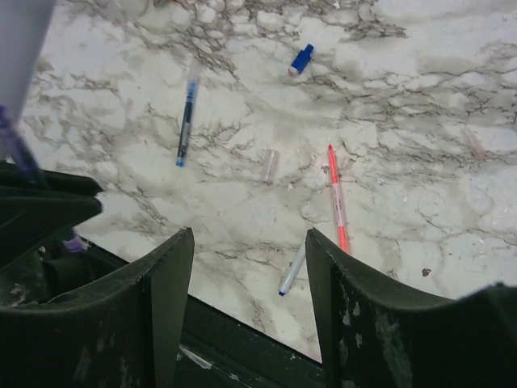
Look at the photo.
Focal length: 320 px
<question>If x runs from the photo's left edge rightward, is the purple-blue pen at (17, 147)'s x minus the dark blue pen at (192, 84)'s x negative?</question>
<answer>Yes.</answer>
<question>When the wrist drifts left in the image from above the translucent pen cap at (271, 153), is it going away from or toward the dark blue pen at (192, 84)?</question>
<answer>Toward.</answer>
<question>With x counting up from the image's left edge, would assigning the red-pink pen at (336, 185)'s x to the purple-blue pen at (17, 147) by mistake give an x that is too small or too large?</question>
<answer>Too large.</answer>
